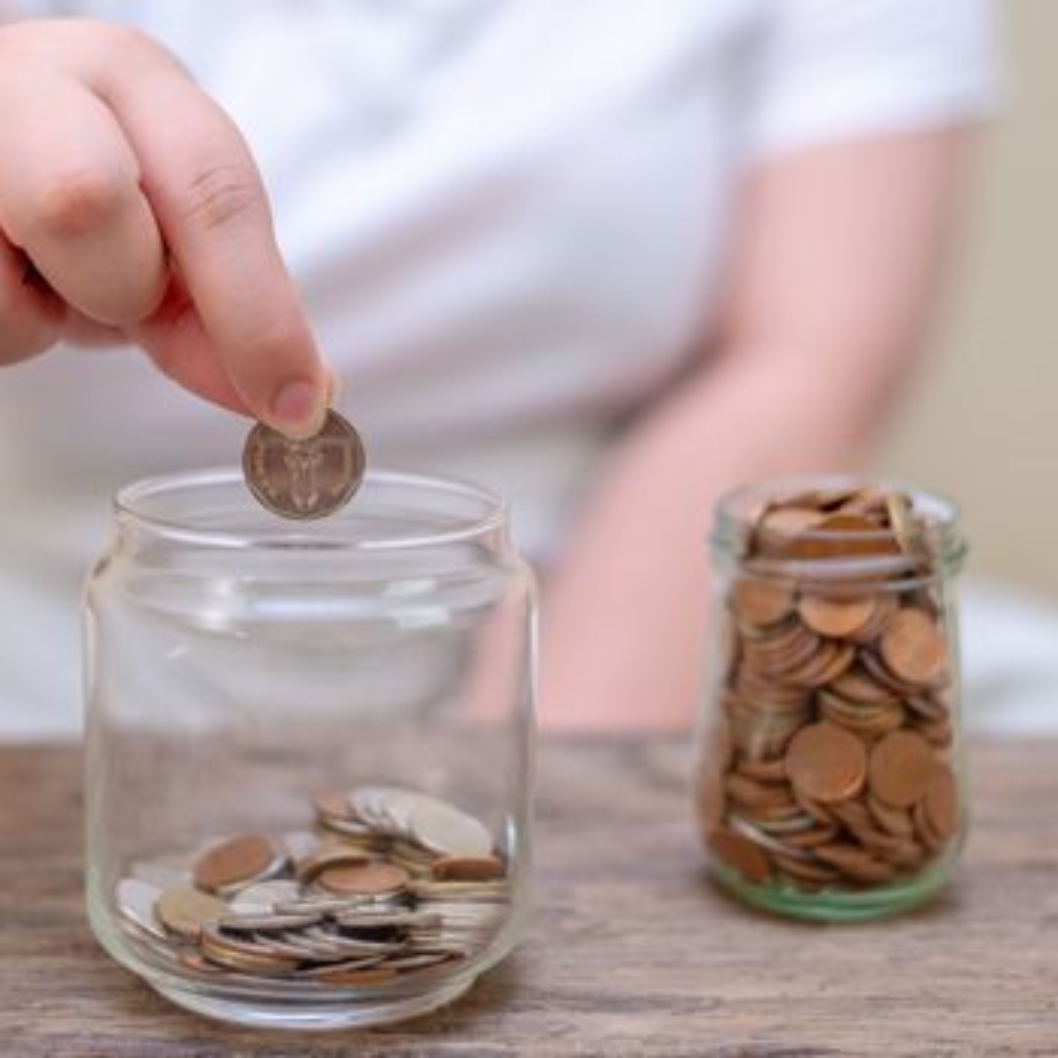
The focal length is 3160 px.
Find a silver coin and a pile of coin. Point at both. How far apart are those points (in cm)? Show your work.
Silver coin: at (303, 470), depth ≈ 54.8 cm
Pile of coin: at (832, 699), depth ≈ 55.1 cm
Offset across the image ≈ 10.0 cm
Depth offset = 55.1 − 54.8 = 0.3 cm
Distance = √(offset across the image² + depth offset²) = √(10.0² + 0.3²) = 10.0 cm
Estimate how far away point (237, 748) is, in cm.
63.4
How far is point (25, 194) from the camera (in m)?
0.515
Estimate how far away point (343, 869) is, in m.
0.534
